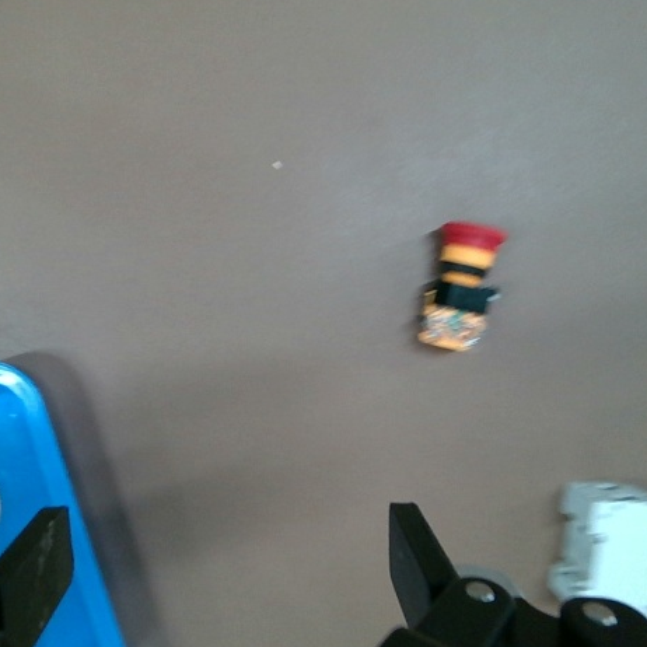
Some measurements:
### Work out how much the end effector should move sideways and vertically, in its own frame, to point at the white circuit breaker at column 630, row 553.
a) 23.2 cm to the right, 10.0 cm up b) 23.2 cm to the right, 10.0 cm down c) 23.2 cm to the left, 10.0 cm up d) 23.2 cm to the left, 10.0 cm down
b

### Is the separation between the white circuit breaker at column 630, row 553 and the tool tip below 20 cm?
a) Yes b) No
b

